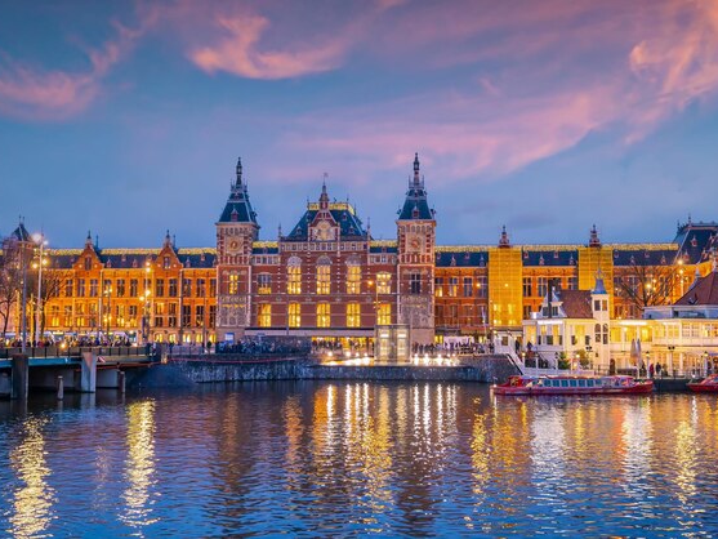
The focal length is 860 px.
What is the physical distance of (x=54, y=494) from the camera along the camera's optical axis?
32835 mm

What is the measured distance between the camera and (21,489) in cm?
3353

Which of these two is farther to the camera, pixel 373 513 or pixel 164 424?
pixel 164 424

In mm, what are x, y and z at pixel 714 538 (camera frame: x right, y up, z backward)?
(11304, -8543, -27589)

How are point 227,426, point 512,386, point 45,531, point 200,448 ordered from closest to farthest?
point 45,531, point 200,448, point 227,426, point 512,386

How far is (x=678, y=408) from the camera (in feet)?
207

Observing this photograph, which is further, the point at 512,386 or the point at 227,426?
the point at 512,386

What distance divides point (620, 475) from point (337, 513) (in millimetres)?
13874

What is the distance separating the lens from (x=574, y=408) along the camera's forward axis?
63751 mm

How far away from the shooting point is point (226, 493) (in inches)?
1323

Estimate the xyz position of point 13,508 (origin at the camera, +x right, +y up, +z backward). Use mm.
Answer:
(-12357, -8554, -30619)

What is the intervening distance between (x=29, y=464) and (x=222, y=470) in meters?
8.79

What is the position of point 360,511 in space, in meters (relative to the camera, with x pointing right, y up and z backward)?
(0.04, -8.65, -30.83)

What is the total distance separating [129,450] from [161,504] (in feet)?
39.4

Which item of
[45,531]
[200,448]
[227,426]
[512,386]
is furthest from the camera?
[512,386]

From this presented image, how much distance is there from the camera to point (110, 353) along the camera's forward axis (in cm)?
7731

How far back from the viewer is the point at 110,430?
5032 cm

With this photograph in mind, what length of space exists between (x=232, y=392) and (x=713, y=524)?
52.9 meters

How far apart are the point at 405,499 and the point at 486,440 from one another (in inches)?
597

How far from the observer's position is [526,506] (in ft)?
104

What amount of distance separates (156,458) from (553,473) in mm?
18323

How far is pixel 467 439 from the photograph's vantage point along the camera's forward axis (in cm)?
4742

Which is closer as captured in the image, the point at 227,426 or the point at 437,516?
the point at 437,516
